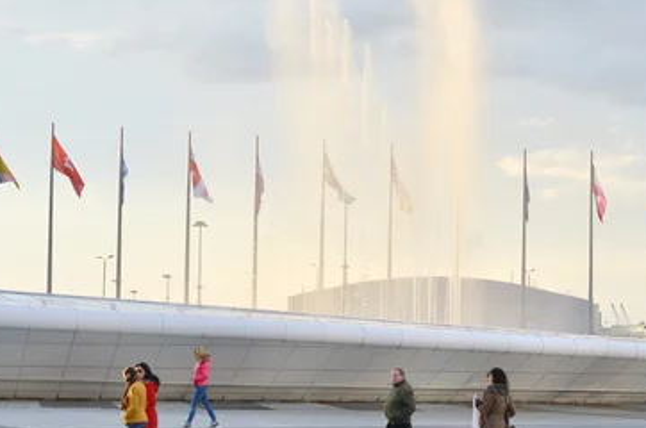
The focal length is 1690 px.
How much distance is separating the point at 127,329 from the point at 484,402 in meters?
14.6

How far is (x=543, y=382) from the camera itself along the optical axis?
4070cm

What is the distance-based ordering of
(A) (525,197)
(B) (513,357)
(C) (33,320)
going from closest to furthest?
1. (C) (33,320)
2. (B) (513,357)
3. (A) (525,197)

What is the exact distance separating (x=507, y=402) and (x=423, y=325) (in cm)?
2125

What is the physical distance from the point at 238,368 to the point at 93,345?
11.5 ft

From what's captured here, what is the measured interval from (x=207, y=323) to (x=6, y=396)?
4.33m

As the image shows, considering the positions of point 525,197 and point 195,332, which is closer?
point 195,332

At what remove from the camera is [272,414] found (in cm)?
3275

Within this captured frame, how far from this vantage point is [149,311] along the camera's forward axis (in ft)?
119

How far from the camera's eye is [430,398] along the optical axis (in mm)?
39048

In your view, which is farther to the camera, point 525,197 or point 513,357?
point 525,197

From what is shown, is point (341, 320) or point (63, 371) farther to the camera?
point (341, 320)

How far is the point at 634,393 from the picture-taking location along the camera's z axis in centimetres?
4296

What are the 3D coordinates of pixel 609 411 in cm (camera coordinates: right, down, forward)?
(654, 450, 3838)

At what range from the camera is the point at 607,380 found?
138 ft

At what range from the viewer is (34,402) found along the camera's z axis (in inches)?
1330

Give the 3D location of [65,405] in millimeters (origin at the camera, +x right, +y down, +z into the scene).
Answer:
(-4987, 3713, 32889)

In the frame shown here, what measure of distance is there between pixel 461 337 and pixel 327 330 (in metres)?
3.67

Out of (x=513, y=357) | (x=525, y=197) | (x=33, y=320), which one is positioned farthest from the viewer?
(x=525, y=197)

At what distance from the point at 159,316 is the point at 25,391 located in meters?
3.06

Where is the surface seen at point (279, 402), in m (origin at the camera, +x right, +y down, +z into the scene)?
(-0.95, 4.10, 36.88)

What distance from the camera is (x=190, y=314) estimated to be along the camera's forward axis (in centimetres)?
3587

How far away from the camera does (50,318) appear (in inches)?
1316
